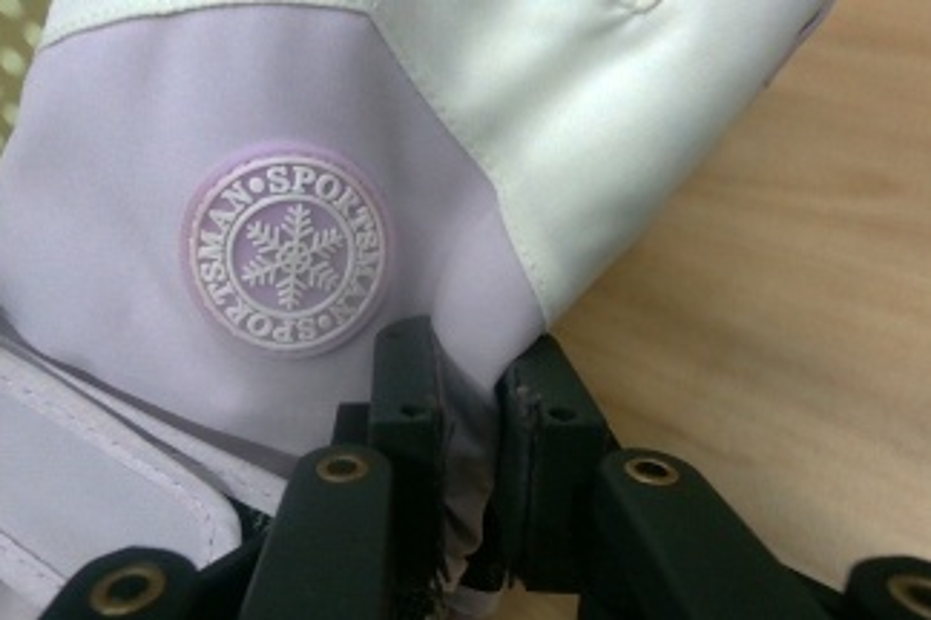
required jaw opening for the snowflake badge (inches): 1.1
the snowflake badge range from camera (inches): 3.6
